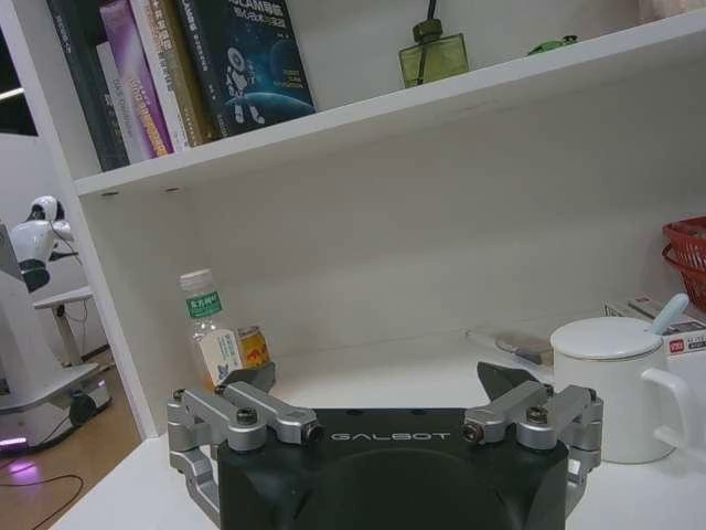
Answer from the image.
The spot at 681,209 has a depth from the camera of 60.5cm.
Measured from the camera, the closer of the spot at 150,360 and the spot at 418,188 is the spot at 150,360.
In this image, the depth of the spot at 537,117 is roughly 61.1cm.
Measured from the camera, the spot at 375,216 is 68.2cm away.
